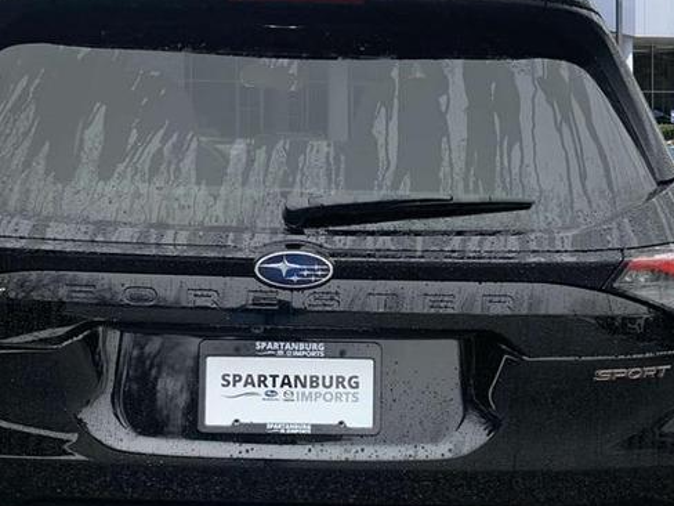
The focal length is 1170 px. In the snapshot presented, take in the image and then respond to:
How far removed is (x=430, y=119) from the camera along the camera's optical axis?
254 cm

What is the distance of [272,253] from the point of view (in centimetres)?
238

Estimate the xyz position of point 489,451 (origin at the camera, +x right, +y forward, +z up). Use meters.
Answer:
(0.32, 2.46, -0.42)

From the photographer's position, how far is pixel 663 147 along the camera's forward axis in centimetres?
265

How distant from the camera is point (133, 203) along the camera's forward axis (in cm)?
244

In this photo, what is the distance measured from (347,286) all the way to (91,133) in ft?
2.13

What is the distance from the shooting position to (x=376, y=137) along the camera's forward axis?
8.25 feet

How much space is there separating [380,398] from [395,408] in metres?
0.04

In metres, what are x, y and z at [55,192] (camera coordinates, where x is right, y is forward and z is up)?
(-0.59, 2.44, 0.13)

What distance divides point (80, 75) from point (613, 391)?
1336 mm

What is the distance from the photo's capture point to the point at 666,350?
250cm

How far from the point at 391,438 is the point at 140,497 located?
538 millimetres

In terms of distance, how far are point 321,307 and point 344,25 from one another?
65 centimetres

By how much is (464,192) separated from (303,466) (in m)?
0.67

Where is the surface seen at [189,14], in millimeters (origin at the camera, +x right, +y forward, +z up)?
(-324, 2565, 525)

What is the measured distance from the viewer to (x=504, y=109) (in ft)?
8.44

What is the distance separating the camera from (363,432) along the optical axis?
2.45 metres

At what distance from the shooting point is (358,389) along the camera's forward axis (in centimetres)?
243
